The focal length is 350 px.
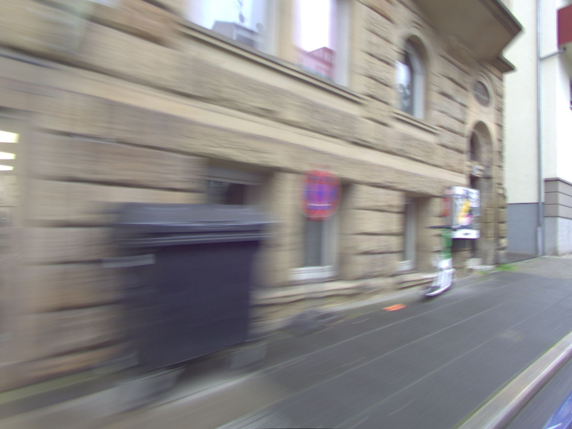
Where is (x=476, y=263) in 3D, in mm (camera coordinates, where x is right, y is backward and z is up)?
(4743, -8635, -1174)

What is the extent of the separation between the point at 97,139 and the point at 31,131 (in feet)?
1.58

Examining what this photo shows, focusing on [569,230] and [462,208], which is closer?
[462,208]

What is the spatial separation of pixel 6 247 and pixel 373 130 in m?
4.92

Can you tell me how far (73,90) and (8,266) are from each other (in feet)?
4.93

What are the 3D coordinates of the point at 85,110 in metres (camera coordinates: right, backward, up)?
(-1.76, -3.20, 0.88)

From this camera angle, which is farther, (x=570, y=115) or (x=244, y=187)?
(x=570, y=115)

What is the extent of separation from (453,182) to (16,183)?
7.30 metres

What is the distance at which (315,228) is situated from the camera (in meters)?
6.20

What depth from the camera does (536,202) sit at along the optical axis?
1265cm

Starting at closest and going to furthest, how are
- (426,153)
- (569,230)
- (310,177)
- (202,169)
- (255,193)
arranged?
(310,177) < (202,169) < (255,193) < (426,153) < (569,230)

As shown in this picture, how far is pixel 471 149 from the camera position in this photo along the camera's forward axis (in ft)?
30.0

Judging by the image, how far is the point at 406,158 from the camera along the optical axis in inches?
252

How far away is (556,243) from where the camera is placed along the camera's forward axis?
12076 millimetres

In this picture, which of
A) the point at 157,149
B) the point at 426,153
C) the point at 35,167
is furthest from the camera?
the point at 426,153

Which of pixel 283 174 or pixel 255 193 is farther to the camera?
pixel 255 193

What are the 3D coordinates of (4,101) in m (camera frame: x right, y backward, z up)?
(-2.21, -2.88, 0.85)

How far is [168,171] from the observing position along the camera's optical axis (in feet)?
12.0

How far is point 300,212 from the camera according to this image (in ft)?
14.9

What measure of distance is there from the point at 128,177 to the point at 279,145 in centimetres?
187

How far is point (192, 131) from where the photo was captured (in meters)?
3.81

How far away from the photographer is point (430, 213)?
7101 mm

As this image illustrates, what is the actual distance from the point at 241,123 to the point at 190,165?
79 cm
